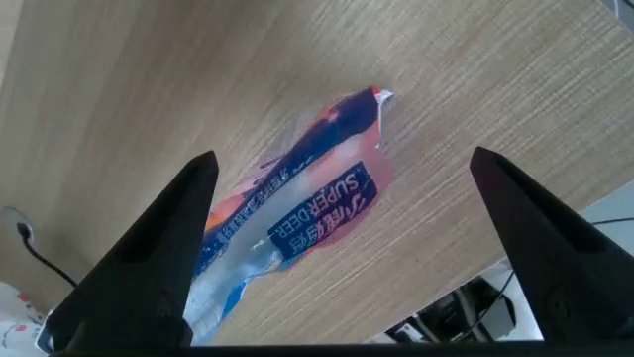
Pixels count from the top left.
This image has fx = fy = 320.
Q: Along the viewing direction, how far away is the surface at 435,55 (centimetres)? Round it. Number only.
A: 25
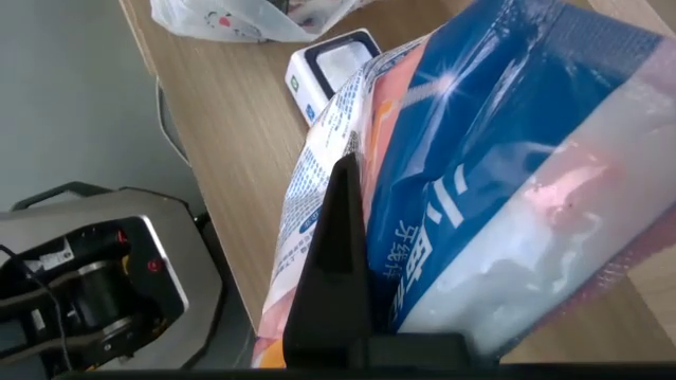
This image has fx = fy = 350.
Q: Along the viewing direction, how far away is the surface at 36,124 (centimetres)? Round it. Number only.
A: 102
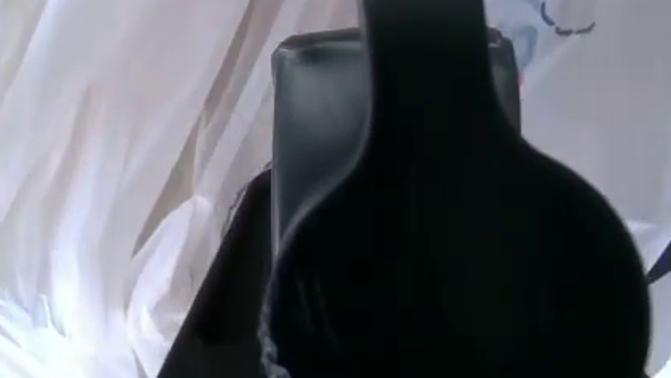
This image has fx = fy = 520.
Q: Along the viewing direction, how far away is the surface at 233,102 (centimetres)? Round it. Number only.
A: 22
